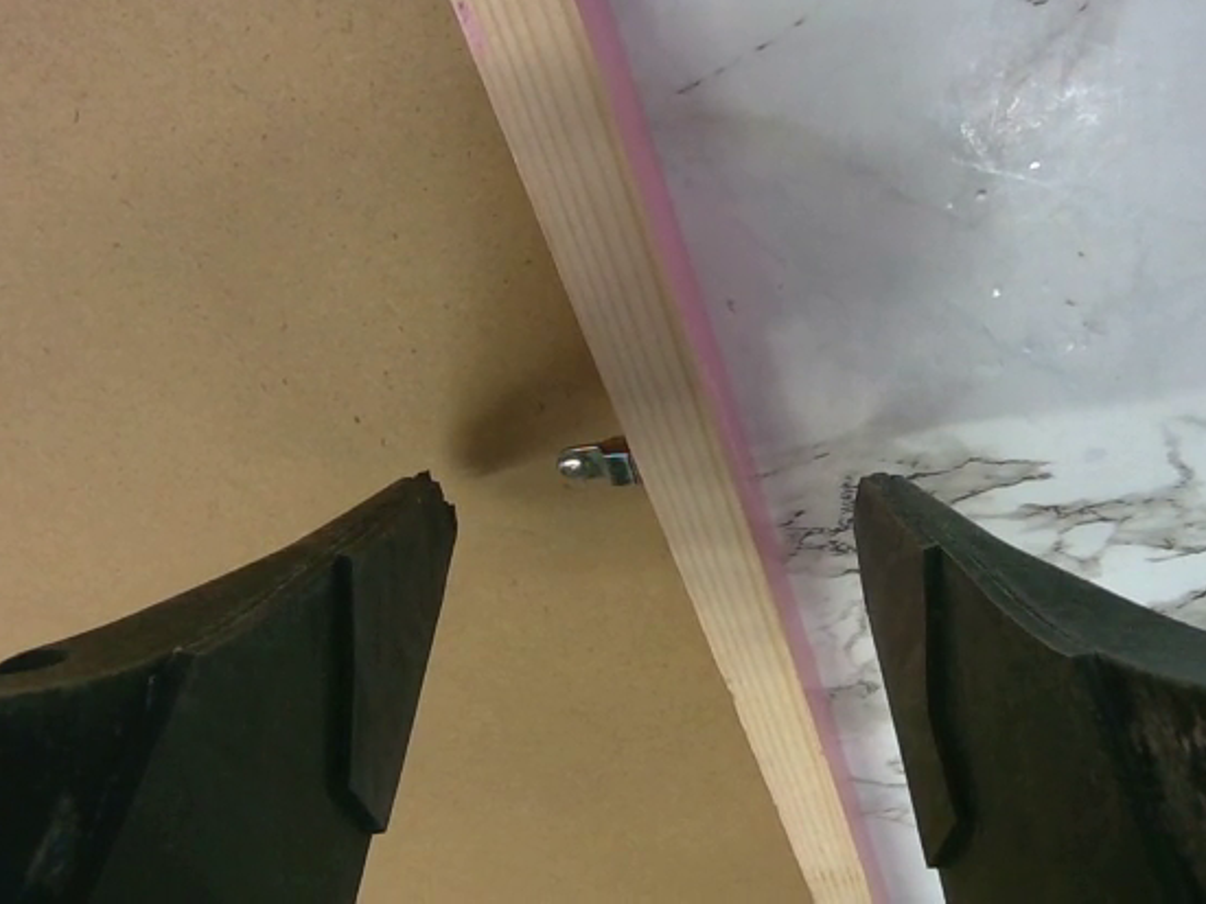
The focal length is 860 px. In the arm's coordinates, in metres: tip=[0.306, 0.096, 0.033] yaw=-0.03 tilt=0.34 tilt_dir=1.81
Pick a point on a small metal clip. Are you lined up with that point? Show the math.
Small metal clip: at (605, 460)
Where the gripper would land: (656, 472)
Gap right in the image ≈ -0.010 m
Gap up in the image ≈ -0.002 m
Image right, in the arm's axes = (cos(yaw), sin(yaw)) = (cos(-0.03), sin(-0.03)) = (1.000, -0.030)
Image up, in the arm's axes = (-sin(yaw), cos(yaw)) = (0.030, 1.000)
Move = gap right · image right + gap up · image up = -0.010 · (1.000, -0.030) + (-0.002) · (0.030, 1.000) = (-0.010, -0.002) m
Goal = tip + move = (0.306, 0.096) + (-0.010, -0.002) = (0.296, 0.094) m
Length of the move = √((-0.010)² + (-0.002)²) = 0.010 m
Lined up (within 0.02 m)? 0.010 < 0.02, so yes
